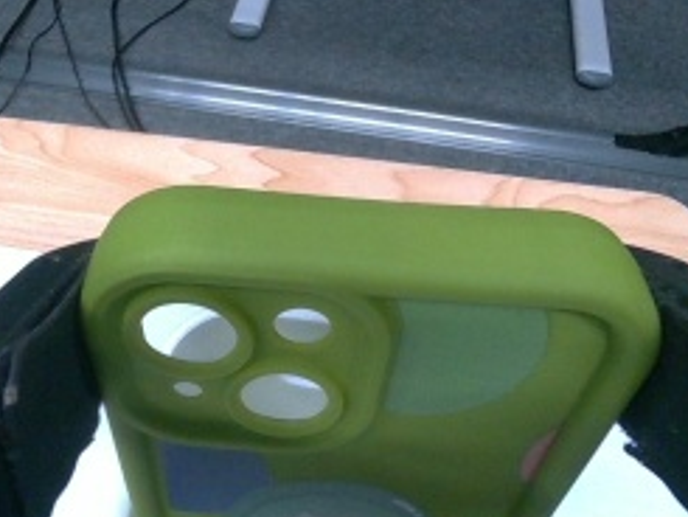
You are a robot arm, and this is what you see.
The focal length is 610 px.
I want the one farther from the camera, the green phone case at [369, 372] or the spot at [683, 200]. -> the spot at [683, 200]
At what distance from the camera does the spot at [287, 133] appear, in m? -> around 1.197 m
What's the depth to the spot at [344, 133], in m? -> around 1.205 m
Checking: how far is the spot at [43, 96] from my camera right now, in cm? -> around 118.4 cm
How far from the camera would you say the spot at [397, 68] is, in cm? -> around 131.9 cm
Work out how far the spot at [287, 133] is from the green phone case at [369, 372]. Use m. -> around 1.155 m
